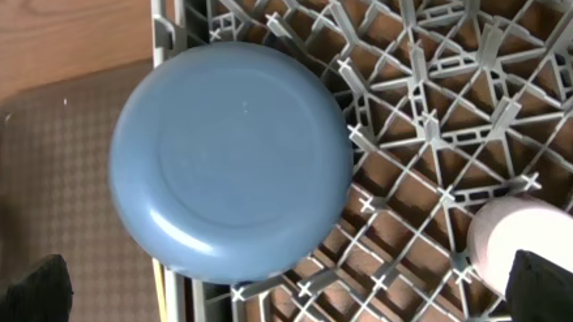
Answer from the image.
Is the gripper going to be short of the blue plate at (x=231, y=147) even after moving 34 centimetres in the direction it points? no
Exercise: find the lateral displacement from the fingertips to the blue plate at (x=231, y=147). (Unit: cm) left 4.5
